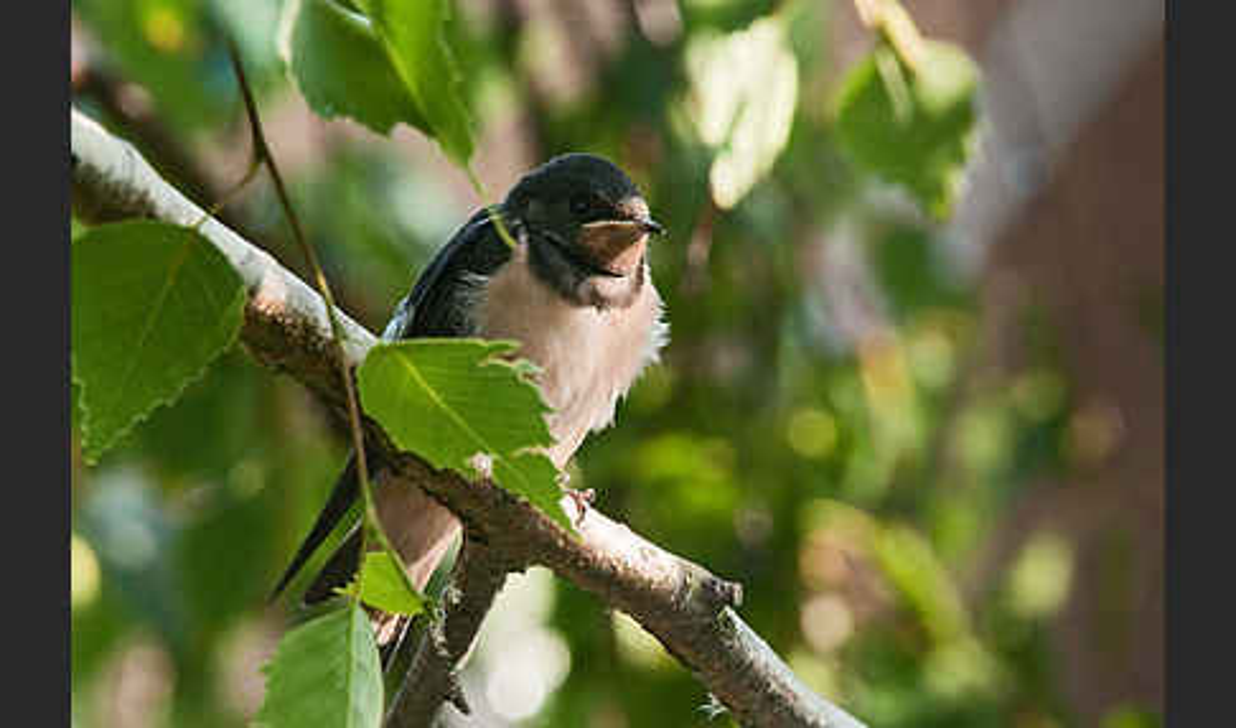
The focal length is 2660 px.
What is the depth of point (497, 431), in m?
0.544
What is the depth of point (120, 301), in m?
0.533
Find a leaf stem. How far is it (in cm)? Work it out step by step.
Position in the image: (331, 316)
Edge pixels: (230, 36), (413, 591)
Span in the image = √((413 − 230)² + (591 − 36)²) = 584 px
Real span ≈ 11.9 cm
Distance = focal length × real span / span in the image = 2660 × 11.9 / 584 = 54.2 cm
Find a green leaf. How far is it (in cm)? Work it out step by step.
Position in the image: (146, 322)
Edge pixels: (90, 462), (181, 227)
Span in the image = √((181 − 90)² + (462 − 227)²) = 252 px
Real span ≈ 5.1 cm
Distance = focal length × real span / span in the image = 2660 × 5.1 / 252 = 53.8 cm
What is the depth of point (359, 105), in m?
0.561
